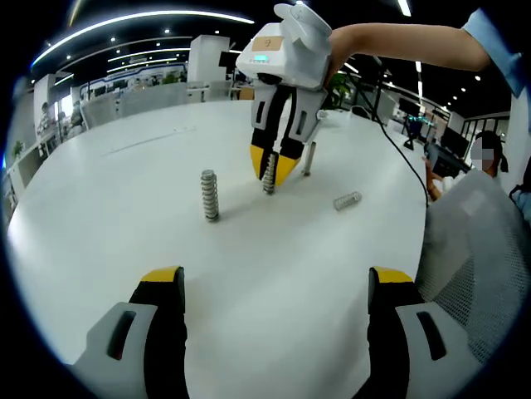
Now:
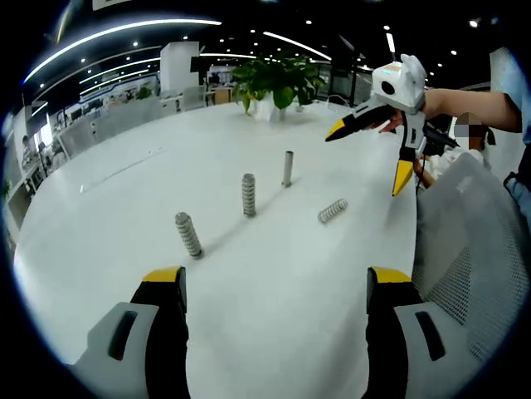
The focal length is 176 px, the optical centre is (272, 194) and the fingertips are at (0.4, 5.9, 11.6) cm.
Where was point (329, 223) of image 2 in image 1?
[343, 213]
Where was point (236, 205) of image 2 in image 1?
[255, 182]
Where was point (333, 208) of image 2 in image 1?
[347, 198]
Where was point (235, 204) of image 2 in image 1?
[255, 182]
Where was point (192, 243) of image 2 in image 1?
[212, 203]
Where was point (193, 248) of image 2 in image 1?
[212, 209]
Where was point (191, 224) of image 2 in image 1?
[215, 183]
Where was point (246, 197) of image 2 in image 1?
[268, 173]
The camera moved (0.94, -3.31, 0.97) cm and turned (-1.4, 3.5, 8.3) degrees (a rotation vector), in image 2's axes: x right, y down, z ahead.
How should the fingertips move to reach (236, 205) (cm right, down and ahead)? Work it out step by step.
Match in image 1: (255, 182)
Lens distortion: small
Corrected for the turn = (255, 182) rotated by (1.4, -3.5, -8.3) degrees = (242, 181)
Shift in y = 181 − 205 = -24 px
Pixels from centre = 181 − 194 = -13 px
Depth = (focal length × move down − pixels from centre × move ahead) / shift = (176 × (-3.31) − (-13) × 0.97) / (-24) = (-582.56 − (-12.61)) / (-24) = -569.95 / (-24) = 23.7 cm
Right of the camera = (x − centre x) × depth / focal length = (236 − 272) × 23.7 / 176 = -4.8 cm
Down from the camera = (y − centre y) × depth / focal length = (205 − 194) × 23.7 / 176 = 1.5 cm
Offset = (right, down, depth) − fingertips = (-4.8, 1.5, 23.7) − (0.4, 5.9, 11.6) = (-5.2, -4.4, 12.1) cm
Between the fingers? no
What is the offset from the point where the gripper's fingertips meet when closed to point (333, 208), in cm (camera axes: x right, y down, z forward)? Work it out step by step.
Match in image 1: (347, 198)
Lens distortion: small
Corrected for the turn = (347, 198) rotated by (1.4, -3.5, -8.3) degrees = (334, 184)
Shift in y = 184 − 208 = -24 px
Pixels from centre = 184 − 194 = -10 px
Depth = (focal length × move down − pixels from centre × move ahead) / shift = (176 × (-3.31) − (-10) × 0.97) / (-24) = (-582.56 − (-9.7)) / (-24) = -572.86 / (-24) = 23.9 cm
Right of the camera ≈ 8.6 cm
Down from the camera ≈ 1.9 cm
Offset = (right, down, depth) − fingertips = (8.6, 1.9, 23.9) − (0.4, 5.9, 11.6) = (8.2, -4.0, 12.3) cm
Between the fingers? no
